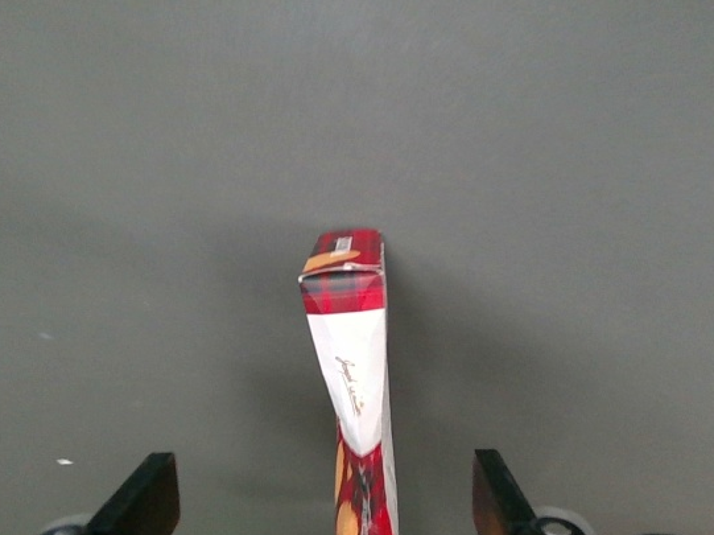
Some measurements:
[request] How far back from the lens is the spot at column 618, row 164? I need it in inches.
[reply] 12.2 in
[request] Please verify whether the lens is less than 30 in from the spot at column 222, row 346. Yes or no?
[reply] yes
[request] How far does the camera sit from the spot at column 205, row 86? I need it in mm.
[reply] 318 mm
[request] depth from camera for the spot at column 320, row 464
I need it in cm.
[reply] 38.0 cm
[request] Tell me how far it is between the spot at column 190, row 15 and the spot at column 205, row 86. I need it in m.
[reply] 0.040 m
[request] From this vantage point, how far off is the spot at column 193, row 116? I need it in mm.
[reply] 323 mm
